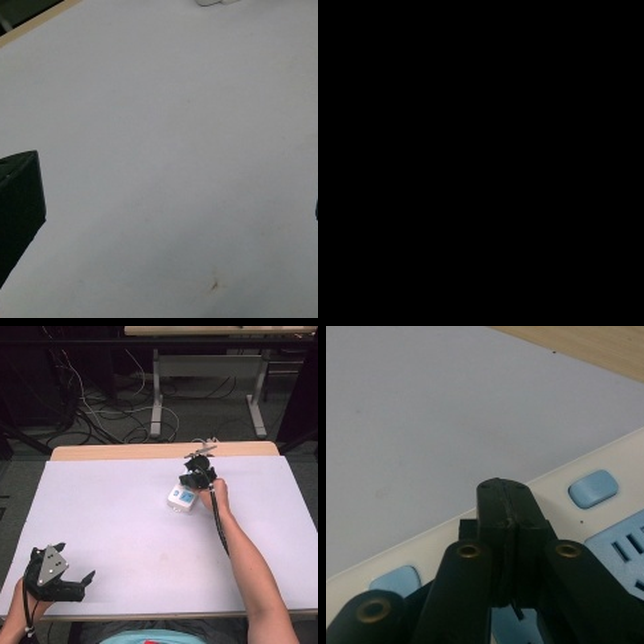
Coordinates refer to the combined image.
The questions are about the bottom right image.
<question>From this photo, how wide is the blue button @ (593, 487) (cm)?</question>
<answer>1.1 cm.</answer>
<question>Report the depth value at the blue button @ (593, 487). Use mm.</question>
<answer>114 mm.</answer>
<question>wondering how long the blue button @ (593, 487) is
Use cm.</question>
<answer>1.8 cm.</answer>
